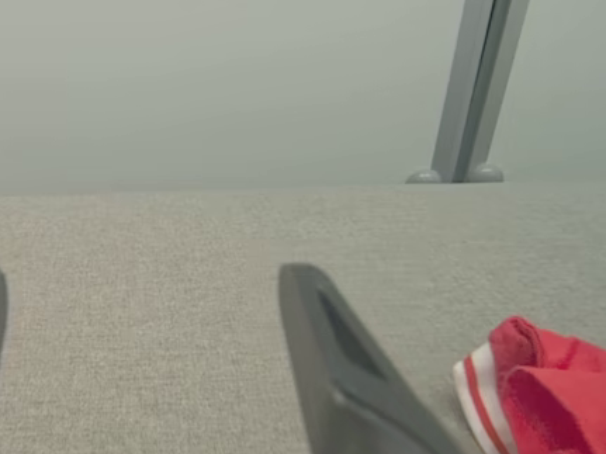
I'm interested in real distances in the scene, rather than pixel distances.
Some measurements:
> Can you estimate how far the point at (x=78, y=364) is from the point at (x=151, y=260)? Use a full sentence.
From the point at (x=151, y=260) to the point at (x=78, y=364) it is 0.095 meters.
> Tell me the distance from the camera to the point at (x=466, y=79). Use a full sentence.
The distance from the camera to the point at (x=466, y=79) is 0.780 meters.
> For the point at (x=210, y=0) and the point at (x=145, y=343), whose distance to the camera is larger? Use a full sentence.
Looking at the point at (x=210, y=0) and the point at (x=145, y=343), the one further back is the point at (x=210, y=0).
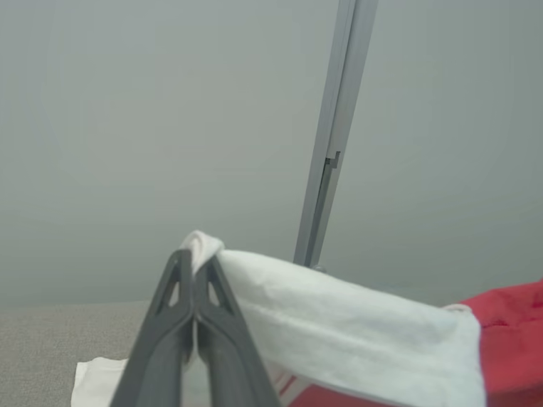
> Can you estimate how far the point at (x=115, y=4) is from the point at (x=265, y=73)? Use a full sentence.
From the point at (x=265, y=73) to the point at (x=115, y=4) it is 0.269 meters.
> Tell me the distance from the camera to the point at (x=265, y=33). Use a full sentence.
The distance from the camera to the point at (x=265, y=33) is 0.622 meters.
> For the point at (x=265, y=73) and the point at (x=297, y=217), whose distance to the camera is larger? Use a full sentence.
Looking at the point at (x=265, y=73) and the point at (x=297, y=217), the one further back is the point at (x=297, y=217).
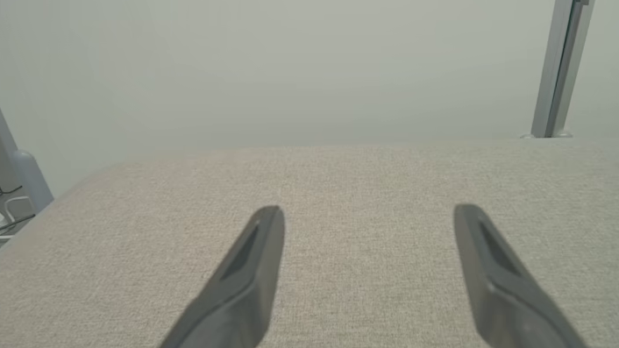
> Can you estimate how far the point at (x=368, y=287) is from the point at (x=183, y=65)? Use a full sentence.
From the point at (x=183, y=65) to the point at (x=368, y=287) it is 0.611 meters.
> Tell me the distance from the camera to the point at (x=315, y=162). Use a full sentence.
The distance from the camera to the point at (x=315, y=162) is 0.458 meters.
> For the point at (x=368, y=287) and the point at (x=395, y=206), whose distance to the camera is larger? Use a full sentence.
Looking at the point at (x=368, y=287) and the point at (x=395, y=206), the one further back is the point at (x=395, y=206).
